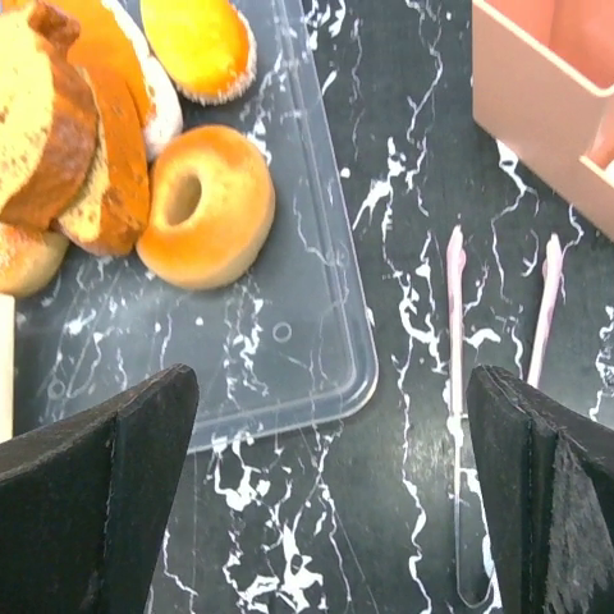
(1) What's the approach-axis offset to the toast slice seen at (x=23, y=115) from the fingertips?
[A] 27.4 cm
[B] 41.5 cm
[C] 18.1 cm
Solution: C
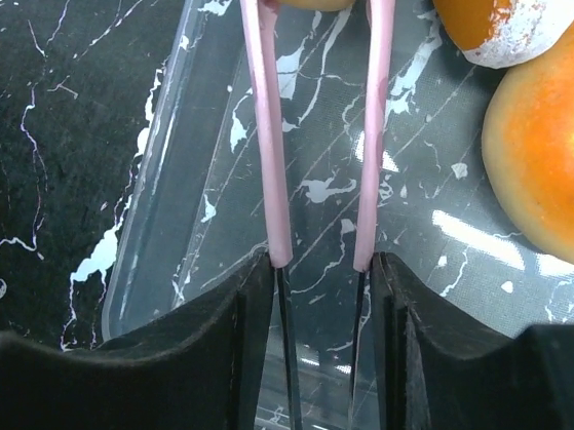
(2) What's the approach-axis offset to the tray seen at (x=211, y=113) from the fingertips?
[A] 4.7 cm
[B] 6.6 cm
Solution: B
